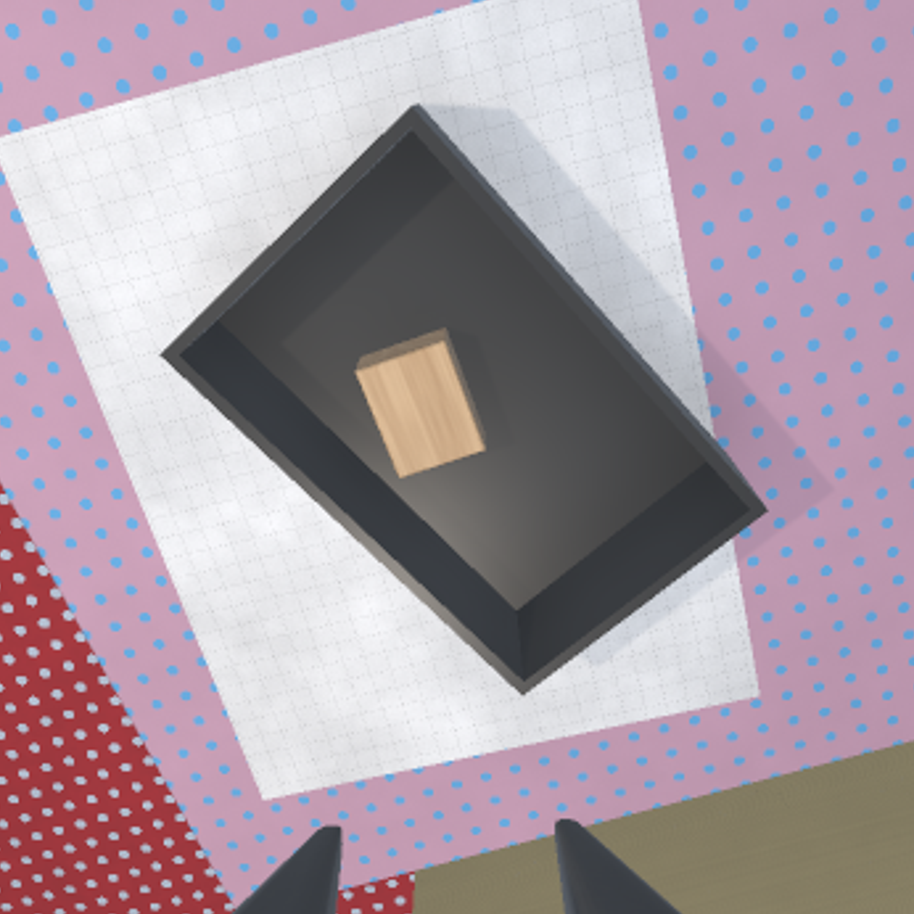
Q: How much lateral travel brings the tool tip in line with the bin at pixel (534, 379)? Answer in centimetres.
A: 3.9 cm right
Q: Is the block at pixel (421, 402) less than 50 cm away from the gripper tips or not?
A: yes
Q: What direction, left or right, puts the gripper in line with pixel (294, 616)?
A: left
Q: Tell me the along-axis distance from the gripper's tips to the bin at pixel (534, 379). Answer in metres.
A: 0.279 m
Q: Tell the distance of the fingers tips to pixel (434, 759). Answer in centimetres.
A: 36.0 cm
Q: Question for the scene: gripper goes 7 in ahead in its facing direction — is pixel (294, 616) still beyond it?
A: yes
